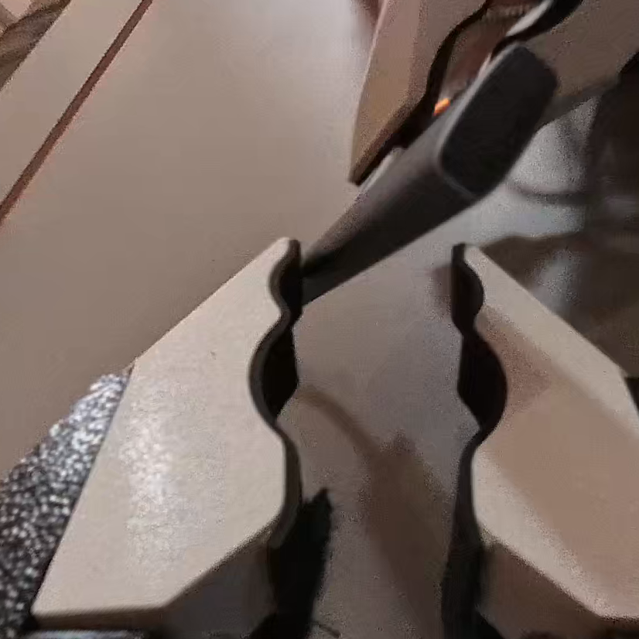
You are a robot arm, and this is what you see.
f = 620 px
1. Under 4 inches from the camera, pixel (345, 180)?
Nope
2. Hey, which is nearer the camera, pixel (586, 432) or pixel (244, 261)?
Pixel (586, 432)
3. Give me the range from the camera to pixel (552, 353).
Around 3.7 inches
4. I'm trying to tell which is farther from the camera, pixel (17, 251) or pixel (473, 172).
Pixel (17, 251)
